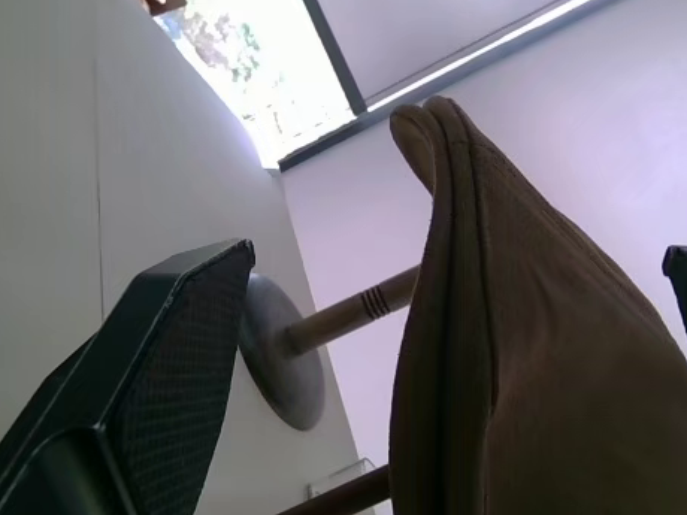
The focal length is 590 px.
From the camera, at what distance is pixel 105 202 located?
42.1 centimetres

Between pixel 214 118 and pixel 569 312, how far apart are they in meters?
0.741

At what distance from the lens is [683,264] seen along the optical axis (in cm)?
9.8

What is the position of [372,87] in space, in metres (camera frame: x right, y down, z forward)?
(0.060, -0.346, 1.178)

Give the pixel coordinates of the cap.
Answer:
(539, 390)

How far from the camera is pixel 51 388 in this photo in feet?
0.206

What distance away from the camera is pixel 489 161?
0.136 metres

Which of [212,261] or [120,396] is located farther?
[212,261]

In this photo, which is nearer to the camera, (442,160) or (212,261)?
(212,261)

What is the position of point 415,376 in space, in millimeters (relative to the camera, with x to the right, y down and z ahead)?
(14, 22, 112)

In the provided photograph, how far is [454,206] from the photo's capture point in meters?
0.126

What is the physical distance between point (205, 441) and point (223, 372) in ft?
0.036

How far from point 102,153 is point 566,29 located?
0.868 meters

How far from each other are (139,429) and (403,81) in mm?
1153

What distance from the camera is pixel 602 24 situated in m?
0.981

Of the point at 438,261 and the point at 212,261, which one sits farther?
the point at 438,261

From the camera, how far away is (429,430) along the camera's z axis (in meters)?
0.109

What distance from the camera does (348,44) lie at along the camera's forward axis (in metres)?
1.158
